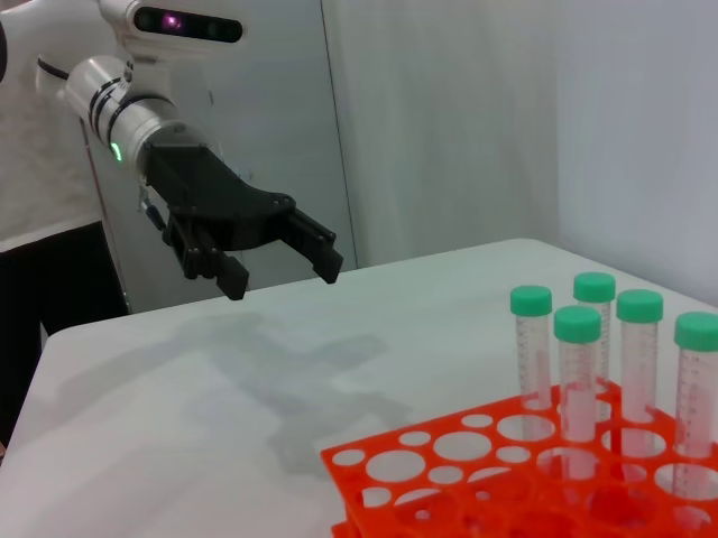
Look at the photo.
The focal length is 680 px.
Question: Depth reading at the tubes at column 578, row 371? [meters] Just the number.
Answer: 0.3

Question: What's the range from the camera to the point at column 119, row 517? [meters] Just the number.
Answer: 0.4

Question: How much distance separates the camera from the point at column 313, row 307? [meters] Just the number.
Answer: 0.7

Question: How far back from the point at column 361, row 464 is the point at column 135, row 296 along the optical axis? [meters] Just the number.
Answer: 1.7

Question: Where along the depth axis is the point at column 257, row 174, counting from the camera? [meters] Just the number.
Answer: 2.0

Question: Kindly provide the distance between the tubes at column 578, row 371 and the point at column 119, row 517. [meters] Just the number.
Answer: 0.3

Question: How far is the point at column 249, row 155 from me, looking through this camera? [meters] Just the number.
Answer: 2.0

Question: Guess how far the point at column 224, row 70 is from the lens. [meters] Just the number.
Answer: 1.9

